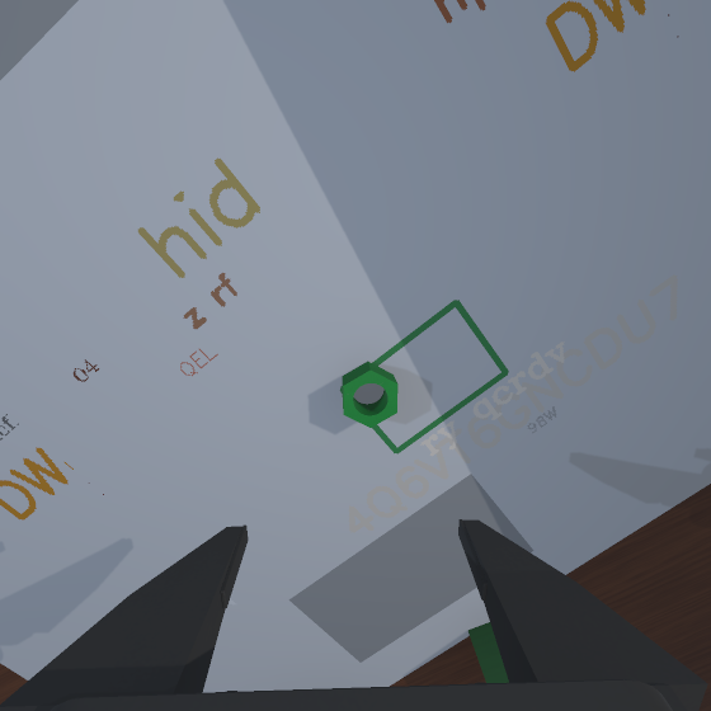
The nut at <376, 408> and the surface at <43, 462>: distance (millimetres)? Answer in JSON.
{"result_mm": 169}
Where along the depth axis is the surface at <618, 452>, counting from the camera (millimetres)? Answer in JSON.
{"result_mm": 227}
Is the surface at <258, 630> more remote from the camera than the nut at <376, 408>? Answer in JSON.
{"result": true}
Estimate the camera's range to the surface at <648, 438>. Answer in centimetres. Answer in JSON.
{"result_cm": 22.5}
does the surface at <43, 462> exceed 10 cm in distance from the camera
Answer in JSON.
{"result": true}
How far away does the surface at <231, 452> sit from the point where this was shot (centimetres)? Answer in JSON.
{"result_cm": 21.0}
